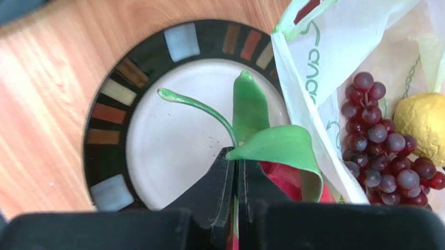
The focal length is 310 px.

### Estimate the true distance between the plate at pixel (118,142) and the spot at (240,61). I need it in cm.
12.9cm.

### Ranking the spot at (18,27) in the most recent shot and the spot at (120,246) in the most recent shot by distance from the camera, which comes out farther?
The spot at (18,27) in the most recent shot.

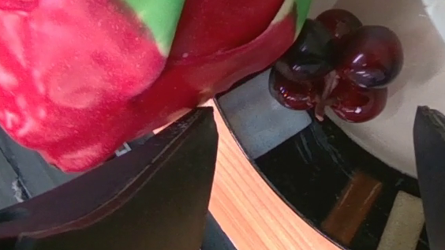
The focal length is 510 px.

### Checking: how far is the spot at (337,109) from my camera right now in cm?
17.1cm.

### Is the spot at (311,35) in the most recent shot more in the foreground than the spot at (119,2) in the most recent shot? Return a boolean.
False

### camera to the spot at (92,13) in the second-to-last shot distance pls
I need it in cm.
24.8cm.

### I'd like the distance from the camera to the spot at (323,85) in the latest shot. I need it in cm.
16.7cm.

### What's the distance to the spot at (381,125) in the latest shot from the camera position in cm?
17.8cm.

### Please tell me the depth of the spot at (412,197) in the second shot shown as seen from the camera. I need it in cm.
17.1cm.

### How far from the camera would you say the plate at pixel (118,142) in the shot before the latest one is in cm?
24.8cm.

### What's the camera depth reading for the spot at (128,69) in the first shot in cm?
23.9cm.

